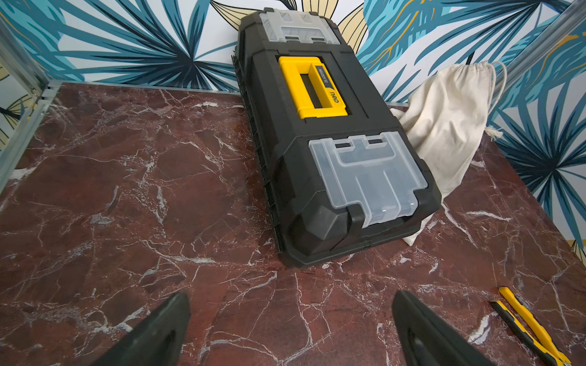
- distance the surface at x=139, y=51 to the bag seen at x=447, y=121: 577 mm.
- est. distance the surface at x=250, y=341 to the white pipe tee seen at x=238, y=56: Not in frame.
